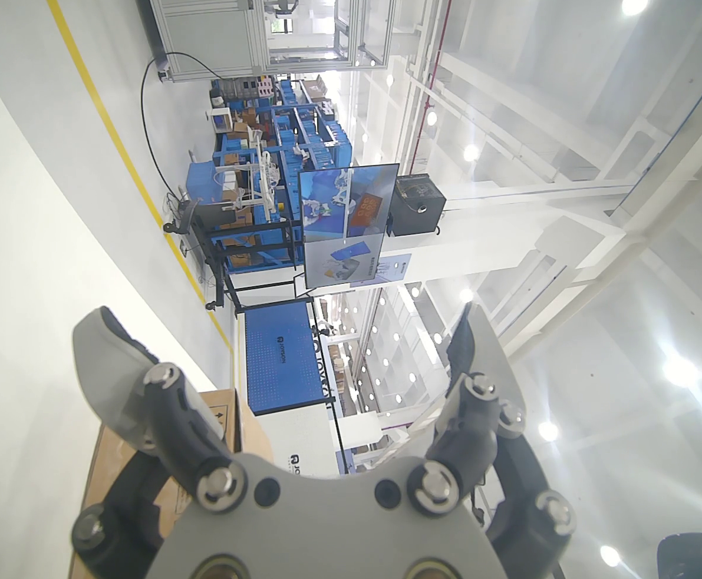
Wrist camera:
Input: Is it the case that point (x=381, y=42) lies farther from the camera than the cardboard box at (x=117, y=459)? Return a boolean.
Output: True
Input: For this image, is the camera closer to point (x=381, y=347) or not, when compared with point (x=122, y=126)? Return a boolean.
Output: False
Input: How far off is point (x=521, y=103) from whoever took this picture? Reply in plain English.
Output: Somewhere near 4.30 m.
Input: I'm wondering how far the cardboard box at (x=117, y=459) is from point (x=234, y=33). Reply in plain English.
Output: It's about 3.05 m.
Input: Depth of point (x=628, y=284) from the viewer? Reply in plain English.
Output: It's about 4.22 m away.
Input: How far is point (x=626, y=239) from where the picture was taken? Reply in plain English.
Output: About 4.13 m.
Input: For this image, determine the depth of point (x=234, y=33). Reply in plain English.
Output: Its depth is about 2.16 m.
